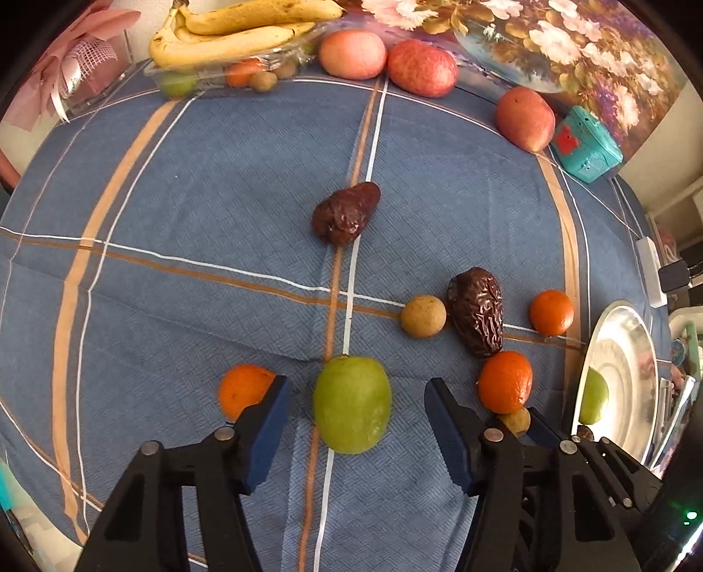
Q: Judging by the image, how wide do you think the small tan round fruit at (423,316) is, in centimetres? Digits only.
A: 2.6
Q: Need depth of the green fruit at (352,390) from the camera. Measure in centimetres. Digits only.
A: 11.7
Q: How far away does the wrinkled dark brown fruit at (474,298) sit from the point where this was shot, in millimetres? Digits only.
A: 143
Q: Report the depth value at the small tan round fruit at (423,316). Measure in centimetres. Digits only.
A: 14.4
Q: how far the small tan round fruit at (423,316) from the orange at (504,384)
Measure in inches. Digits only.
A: 2.5
